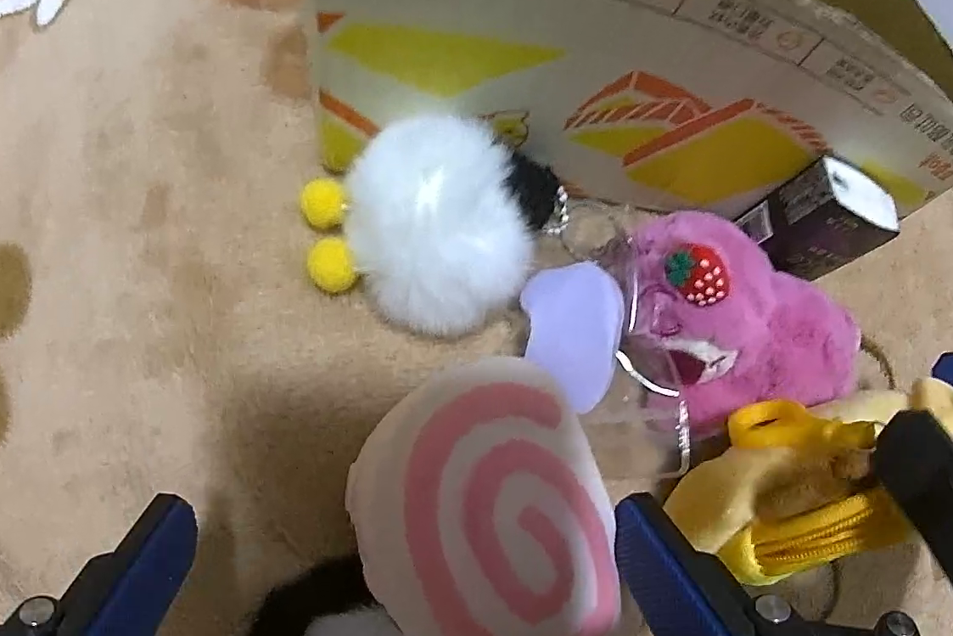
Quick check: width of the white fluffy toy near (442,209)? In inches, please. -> The white fluffy toy near (442,209): about 2.1 inches.
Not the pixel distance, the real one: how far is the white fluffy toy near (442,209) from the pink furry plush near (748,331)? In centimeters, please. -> My estimate is 9.6 centimeters.
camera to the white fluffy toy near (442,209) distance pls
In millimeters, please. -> Roughly 127 millimeters from the viewpoint.
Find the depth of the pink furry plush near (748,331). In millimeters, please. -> Roughly 130 millimeters from the viewpoint.
